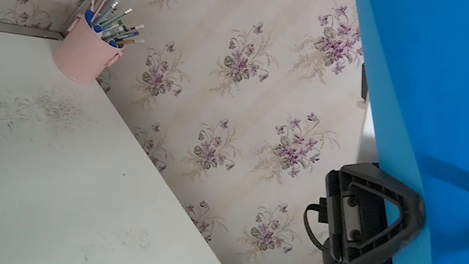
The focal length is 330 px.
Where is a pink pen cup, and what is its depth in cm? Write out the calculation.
Position in the image: (83, 55)
Edge pixels: (65, 74), (99, 36)
Span in pixels = sqrt((99 - 65)**2 + (74 - 36)**2) = 51 px
Actual span ~ 11.2 cm
Distance = focal length * actual span / span in pixels = 330 * 11.2 / 51 = 72.5 cm
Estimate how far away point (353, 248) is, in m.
0.206
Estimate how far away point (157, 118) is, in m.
0.813
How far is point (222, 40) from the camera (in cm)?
73.6
